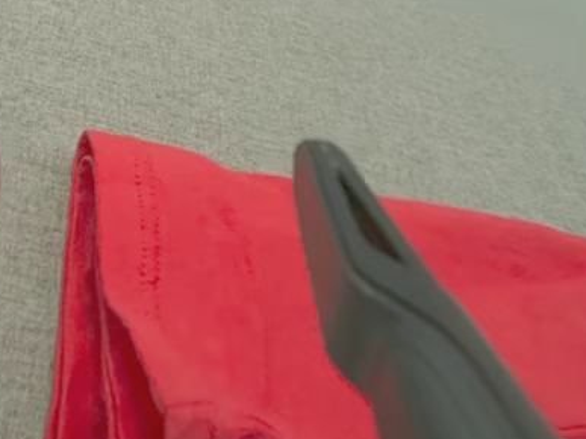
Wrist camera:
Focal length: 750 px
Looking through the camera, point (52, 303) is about 18.6 cm away.
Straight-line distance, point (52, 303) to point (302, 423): 6.8 cm.
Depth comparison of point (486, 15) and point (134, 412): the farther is point (486, 15).
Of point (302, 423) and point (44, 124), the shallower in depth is point (302, 423).
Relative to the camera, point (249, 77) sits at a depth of 28.9 cm.
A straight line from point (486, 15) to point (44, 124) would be 33.1 cm long.
